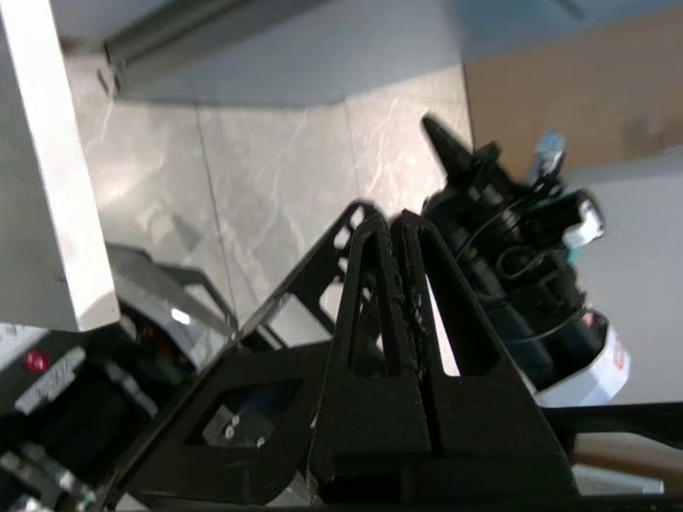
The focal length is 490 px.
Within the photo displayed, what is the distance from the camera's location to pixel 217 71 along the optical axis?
0.892 metres

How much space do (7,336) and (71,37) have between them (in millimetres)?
561

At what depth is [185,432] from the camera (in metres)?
0.399

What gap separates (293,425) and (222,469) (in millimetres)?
60

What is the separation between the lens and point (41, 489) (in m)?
0.636

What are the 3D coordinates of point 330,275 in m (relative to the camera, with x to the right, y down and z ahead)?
(-0.014, 0.024, 0.579)

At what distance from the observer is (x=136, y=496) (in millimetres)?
375

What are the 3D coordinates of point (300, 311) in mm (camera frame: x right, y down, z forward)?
(-47, 64, 555)

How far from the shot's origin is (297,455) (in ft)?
0.949

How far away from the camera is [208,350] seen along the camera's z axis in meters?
0.852

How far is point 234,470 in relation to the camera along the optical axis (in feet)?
1.035

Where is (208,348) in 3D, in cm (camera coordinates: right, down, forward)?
(-23.4, 16.3, 85.2)

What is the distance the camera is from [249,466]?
1.009ft

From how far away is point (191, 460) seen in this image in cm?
35.8
